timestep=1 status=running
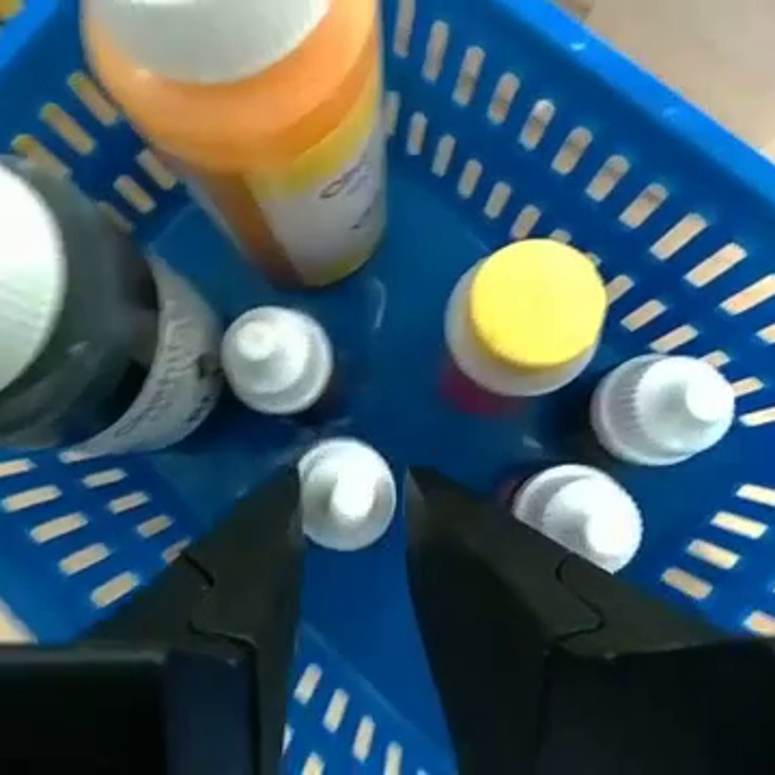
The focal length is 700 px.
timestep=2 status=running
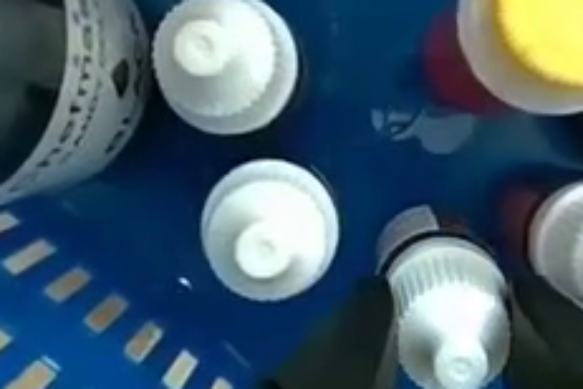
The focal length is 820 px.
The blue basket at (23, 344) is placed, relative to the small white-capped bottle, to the left in this shot.
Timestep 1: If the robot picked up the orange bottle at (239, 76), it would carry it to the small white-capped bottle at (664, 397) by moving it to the right in the frame.
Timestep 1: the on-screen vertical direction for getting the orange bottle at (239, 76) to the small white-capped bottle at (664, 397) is down
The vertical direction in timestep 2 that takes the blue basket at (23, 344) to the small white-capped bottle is up.
